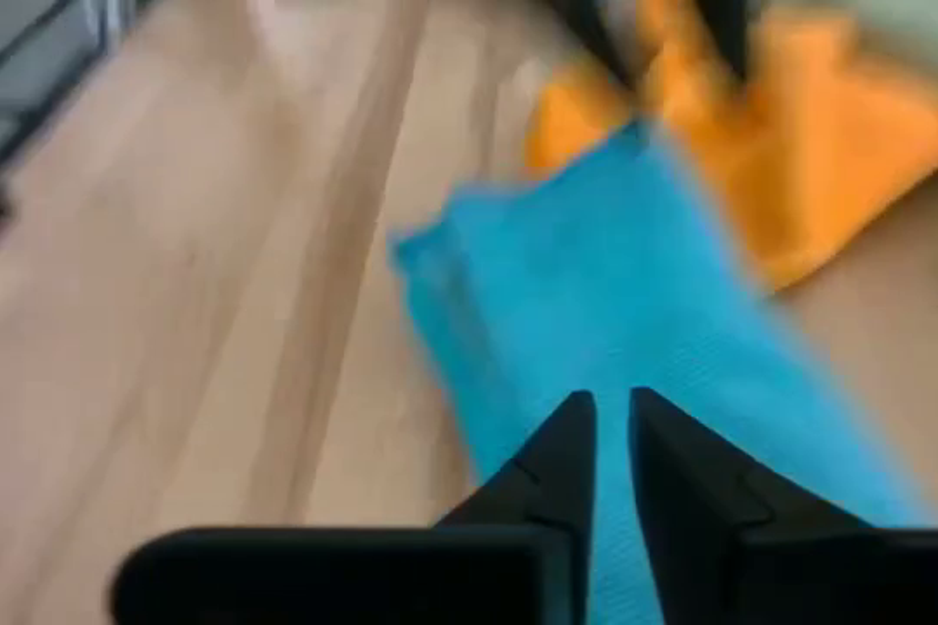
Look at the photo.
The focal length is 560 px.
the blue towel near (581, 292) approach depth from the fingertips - 7.9 centimeters
